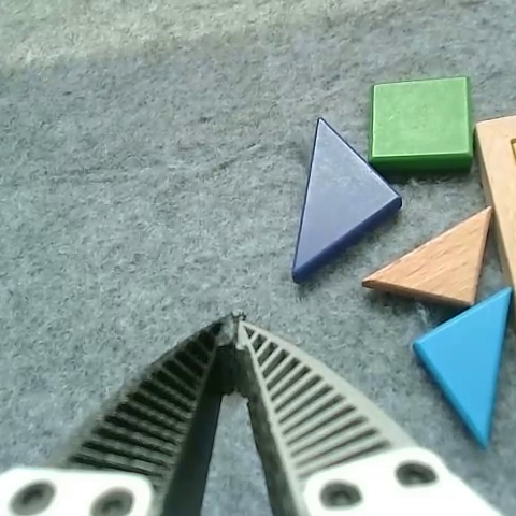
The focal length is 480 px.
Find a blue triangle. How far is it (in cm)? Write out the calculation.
Position in the image: (347, 199)
Edge pixels: (305, 199), (394, 214)
Apparent size = √((394 - 305)² + (214 - 199)²) = 90 px
Real size ≈ 3.1 cm
Depth = focal length · real size / apparent size = 480 · 3.1 / 90 = 16.5 cm
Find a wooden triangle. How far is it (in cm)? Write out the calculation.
Position in the image: (441, 271)
Edge pixels: (425, 244), (460, 305)
Apparent size = √((460 - 425)² + (305 - 244)²) = 70 px
Real size ≈ 2.2 cm
Depth = focal length · real size / apparent size = 480 · 2.2 / 70 = 15.1 cm
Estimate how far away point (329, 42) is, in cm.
20.7
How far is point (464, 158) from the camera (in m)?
0.16
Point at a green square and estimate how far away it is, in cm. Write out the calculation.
Position in the image: (421, 123)
Edge pixels: (370, 132), (471, 124)
Apparent size = √((471 - 370)² + (132 - 124)²) = 101 px
Real size ≈ 3.4 cm
Depth = focal length · real size / apparent size = 480 · 3.4 / 101 = 16.2 cm
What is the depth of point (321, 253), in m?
0.16
